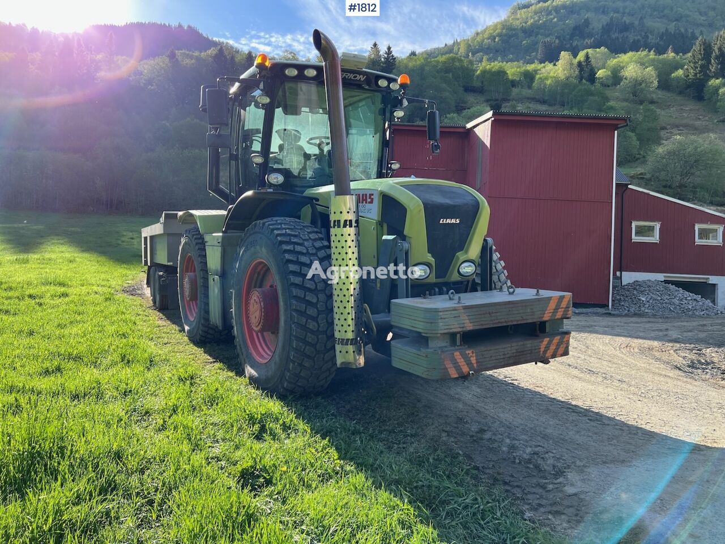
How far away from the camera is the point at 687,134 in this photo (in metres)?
62.1

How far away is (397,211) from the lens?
4.42 metres

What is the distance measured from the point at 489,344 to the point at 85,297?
28.3ft

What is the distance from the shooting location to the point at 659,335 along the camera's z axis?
10180 mm

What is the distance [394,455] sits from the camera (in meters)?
3.43

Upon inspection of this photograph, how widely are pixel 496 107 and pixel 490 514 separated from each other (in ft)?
240

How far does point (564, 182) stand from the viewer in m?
15.7

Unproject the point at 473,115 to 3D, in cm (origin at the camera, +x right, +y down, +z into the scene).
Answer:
(1106, -1550, 5138)

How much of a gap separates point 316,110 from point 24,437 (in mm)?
3797

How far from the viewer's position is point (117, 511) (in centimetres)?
254

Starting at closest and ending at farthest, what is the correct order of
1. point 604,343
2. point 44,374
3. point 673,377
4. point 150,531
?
1. point 150,531
2. point 44,374
3. point 673,377
4. point 604,343

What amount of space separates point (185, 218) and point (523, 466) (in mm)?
5684

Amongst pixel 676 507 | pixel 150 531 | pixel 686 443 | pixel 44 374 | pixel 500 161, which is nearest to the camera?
pixel 150 531

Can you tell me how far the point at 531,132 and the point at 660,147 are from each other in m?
43.7

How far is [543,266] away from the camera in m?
15.9

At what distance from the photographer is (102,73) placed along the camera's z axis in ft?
246

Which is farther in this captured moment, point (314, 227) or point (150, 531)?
point (314, 227)

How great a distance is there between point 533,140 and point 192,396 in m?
13.9

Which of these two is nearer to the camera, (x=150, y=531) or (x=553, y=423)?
(x=150, y=531)

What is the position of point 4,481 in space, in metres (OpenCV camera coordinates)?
(-1.87, 1.09, 2.70)

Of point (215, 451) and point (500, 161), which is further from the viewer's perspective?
point (500, 161)

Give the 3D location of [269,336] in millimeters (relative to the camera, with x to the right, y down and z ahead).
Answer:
(-890, 618, 4969)

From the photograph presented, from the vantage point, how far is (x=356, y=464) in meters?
3.24
